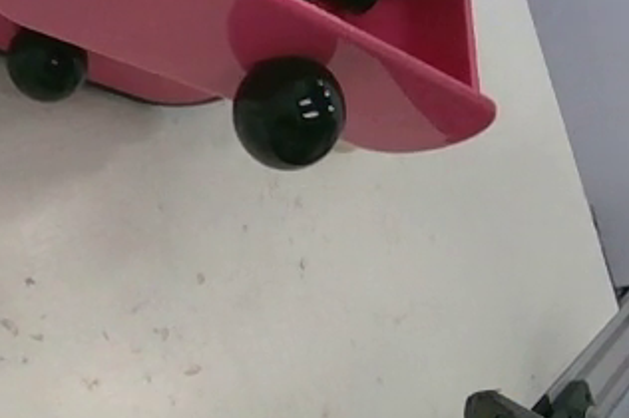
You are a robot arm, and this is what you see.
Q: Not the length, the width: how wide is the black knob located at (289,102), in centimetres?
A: 2.9 cm
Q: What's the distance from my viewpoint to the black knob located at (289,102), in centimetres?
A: 22.3 cm
